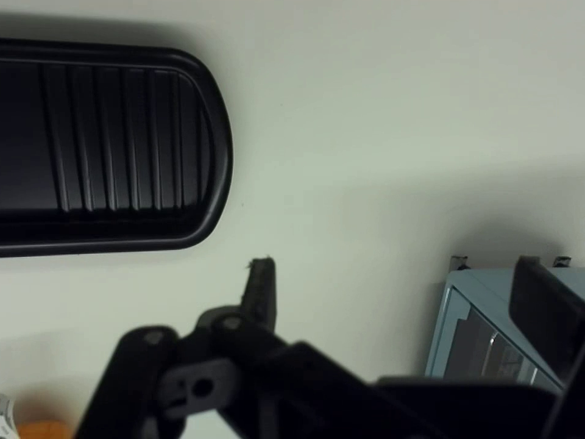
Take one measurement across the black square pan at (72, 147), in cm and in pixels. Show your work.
True span ~ 15.3 cm
Edge pixels: (73, 43), (73, 253)
Span in the image = 253 - 43 = 210 px
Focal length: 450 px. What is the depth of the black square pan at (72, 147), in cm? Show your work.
Distance = focal length * true span / span in the image = 450 * 15.3 / 210 = 32.8 cm
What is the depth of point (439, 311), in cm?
49.0
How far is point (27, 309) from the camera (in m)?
0.379
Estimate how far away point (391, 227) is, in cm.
43.5
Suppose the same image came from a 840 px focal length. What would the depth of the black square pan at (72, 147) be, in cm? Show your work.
Distance = focal length * true span / span in the image = 840 * 15.3 / 210 = 61.2 cm
